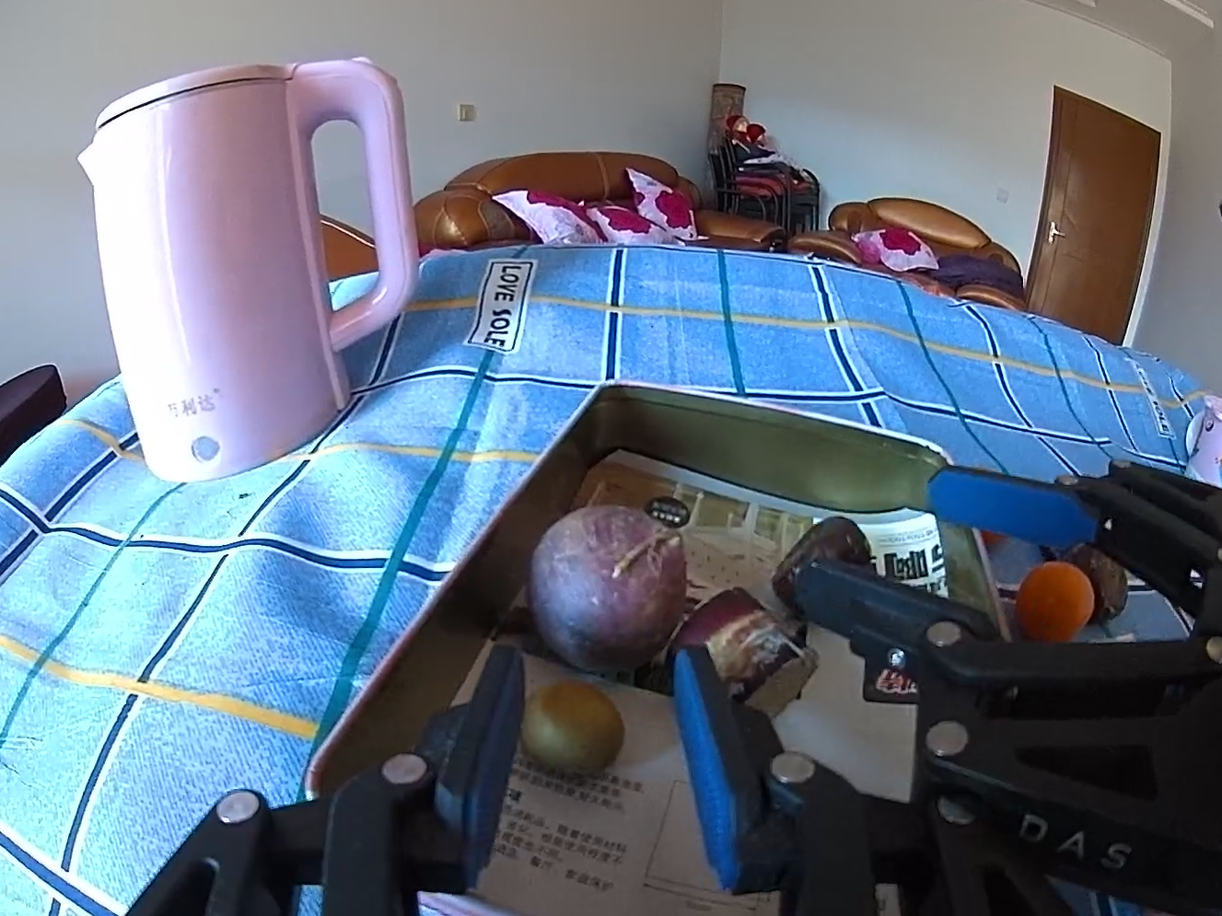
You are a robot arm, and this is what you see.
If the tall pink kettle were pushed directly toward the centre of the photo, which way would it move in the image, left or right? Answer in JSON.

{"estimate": "right"}

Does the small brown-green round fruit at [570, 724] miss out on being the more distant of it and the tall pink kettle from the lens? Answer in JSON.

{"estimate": "yes"}

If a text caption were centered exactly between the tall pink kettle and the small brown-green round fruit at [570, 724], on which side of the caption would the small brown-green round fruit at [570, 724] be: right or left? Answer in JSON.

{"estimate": "right"}

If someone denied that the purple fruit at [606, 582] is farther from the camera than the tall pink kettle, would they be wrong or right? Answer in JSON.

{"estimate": "right"}

